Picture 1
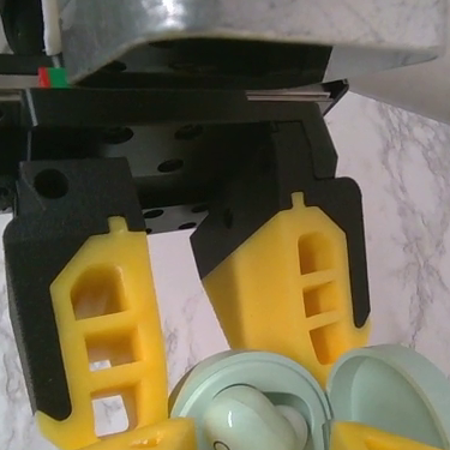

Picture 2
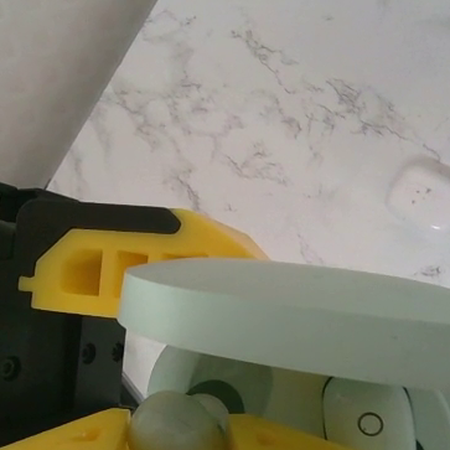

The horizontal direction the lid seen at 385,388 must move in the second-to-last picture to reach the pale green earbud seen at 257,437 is left.
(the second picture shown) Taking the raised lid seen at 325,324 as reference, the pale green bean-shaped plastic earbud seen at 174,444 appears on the left side in the photo.
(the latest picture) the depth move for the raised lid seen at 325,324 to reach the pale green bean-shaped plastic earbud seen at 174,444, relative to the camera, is farther
